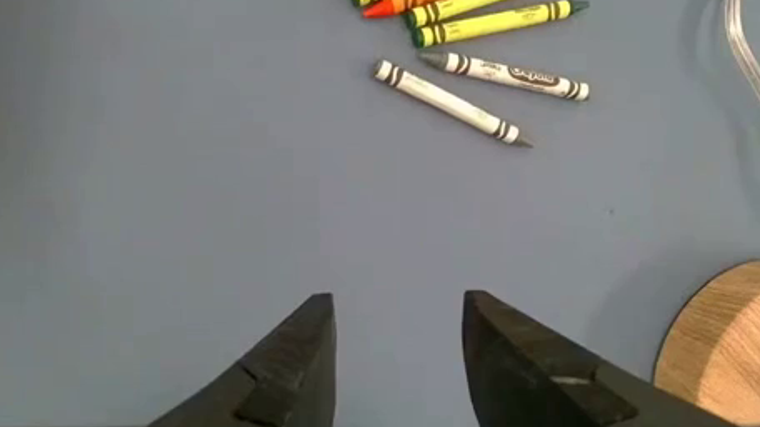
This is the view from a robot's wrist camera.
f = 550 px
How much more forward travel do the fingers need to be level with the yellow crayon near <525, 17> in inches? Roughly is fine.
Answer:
~7 inches
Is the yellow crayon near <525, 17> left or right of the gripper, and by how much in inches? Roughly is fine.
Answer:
3 inches right
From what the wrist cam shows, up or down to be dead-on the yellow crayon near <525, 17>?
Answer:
Up
